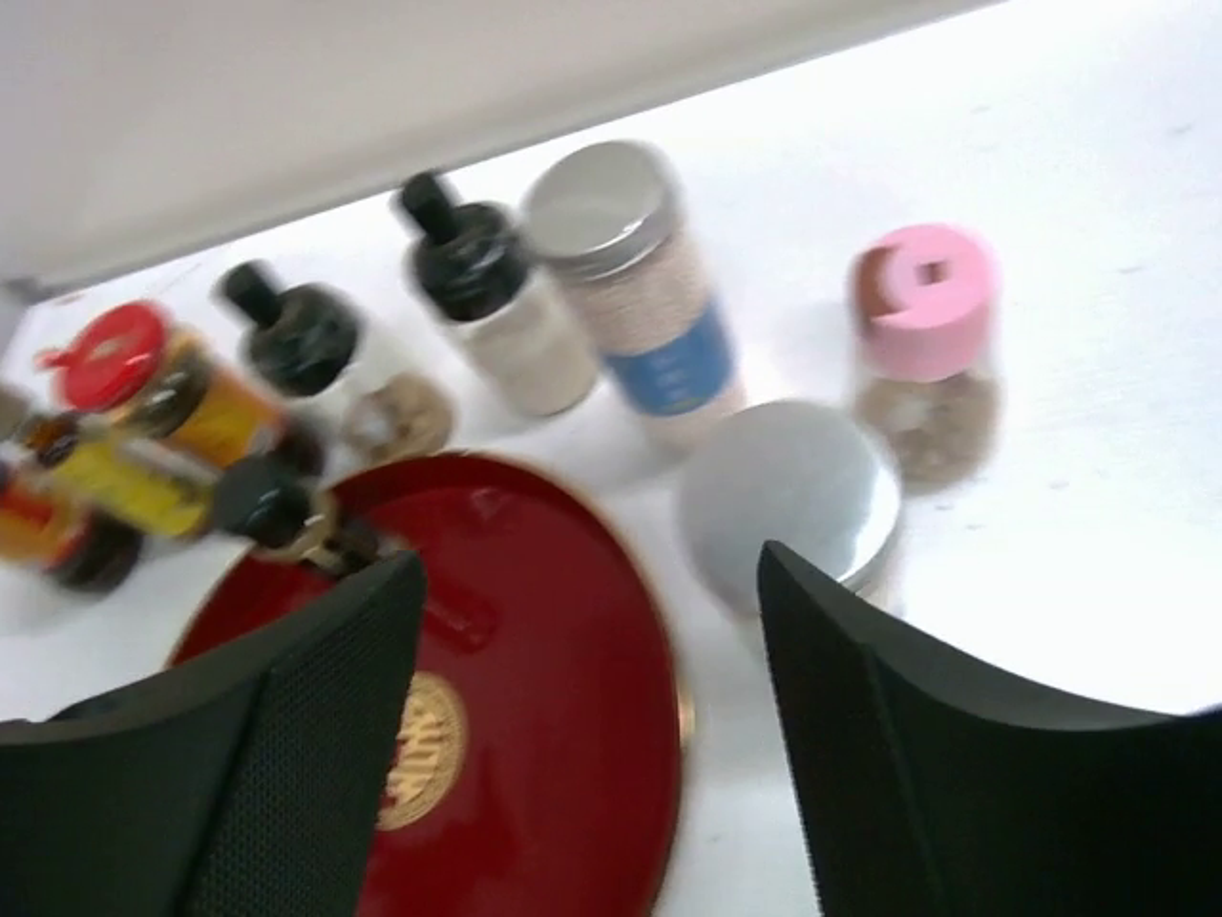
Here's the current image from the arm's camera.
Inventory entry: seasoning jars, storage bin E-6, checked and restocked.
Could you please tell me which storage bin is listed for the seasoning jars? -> The seasoning jars are listed in storage bin E-6.
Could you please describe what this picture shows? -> A gripper's two dark fingers reach over a white surface holding a round red tray with a gold emblem and a variety of small jars and bottles with differently coloured lids.
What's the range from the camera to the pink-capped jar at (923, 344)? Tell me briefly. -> About 10.1 in from the camera.
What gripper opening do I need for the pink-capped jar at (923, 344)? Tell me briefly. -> Roughly 1.8 in.
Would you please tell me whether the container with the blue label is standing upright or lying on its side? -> It is standing upright.
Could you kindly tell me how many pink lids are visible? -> There is one pink lid.
